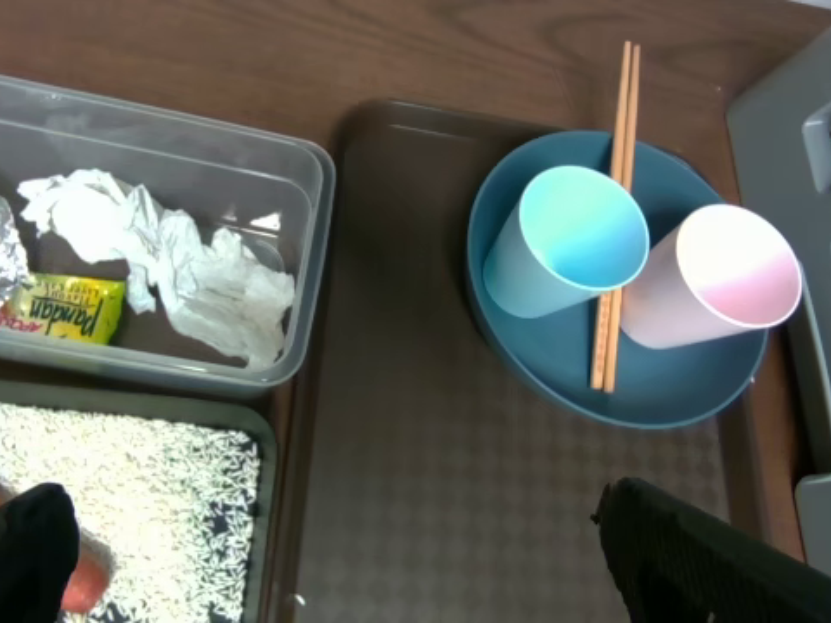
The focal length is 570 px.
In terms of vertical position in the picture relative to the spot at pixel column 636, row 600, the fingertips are further up.
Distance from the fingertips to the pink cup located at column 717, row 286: 36.4 cm.
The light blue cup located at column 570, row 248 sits 36.0 cm from the camera.
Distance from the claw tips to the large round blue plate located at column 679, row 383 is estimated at 34.8 cm.
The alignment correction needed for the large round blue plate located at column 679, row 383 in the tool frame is 22.3 cm to the right and 12.8 cm down.
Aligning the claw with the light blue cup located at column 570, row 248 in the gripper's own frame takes 15.1 cm to the right and 5.0 cm down.
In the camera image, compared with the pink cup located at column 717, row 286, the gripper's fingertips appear lower.
